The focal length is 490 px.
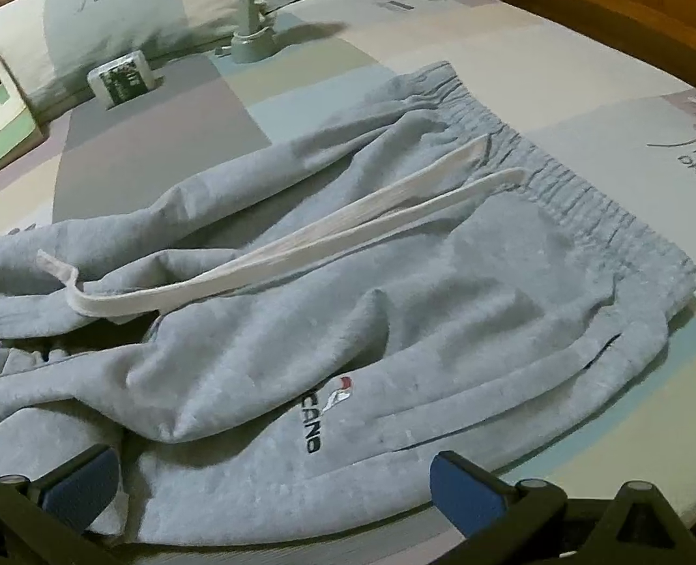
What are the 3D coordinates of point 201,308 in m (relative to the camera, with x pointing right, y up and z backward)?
(-0.084, -0.014, -0.271)

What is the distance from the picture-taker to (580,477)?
0.20m

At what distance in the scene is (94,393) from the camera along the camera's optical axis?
0.698 feet

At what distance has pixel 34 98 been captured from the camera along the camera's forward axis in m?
0.65

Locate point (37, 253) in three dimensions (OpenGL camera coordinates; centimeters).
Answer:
(-21.3, 2.6, -28.8)

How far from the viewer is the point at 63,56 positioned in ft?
2.10

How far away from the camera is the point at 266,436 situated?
23.0cm

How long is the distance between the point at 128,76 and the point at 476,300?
0.60 meters

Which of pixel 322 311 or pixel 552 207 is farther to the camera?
pixel 552 207

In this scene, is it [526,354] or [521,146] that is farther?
[521,146]

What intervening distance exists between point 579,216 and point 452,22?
0.48 metres

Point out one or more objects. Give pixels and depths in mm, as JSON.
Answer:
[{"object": "elastic waistband", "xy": [573, 186], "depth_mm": 295}, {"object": "loose white drawstring", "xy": [293, 247], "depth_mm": 301}]

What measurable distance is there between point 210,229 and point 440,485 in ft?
0.87

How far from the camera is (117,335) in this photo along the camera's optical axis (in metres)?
0.28

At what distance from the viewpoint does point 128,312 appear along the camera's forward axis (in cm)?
27.0

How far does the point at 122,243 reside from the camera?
11.71 inches

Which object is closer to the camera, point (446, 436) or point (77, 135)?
point (446, 436)
